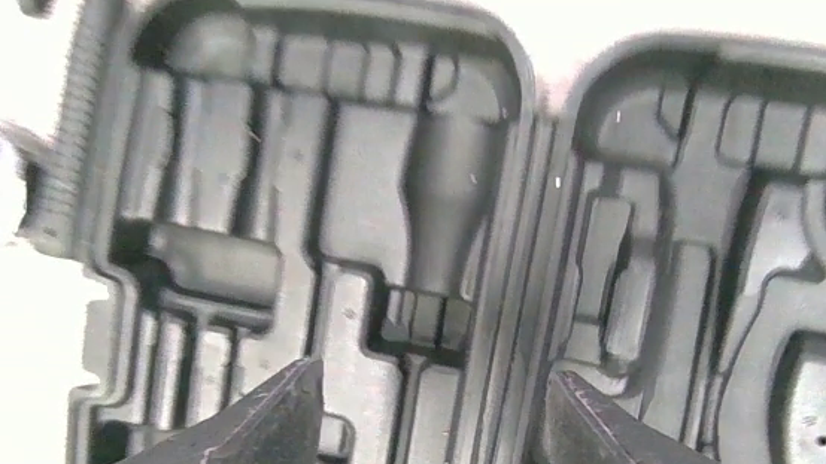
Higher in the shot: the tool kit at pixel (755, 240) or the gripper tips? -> the tool kit at pixel (755, 240)
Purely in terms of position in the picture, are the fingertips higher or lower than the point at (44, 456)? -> higher
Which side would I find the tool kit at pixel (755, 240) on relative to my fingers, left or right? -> right
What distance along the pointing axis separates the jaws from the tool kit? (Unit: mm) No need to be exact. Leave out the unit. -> 61
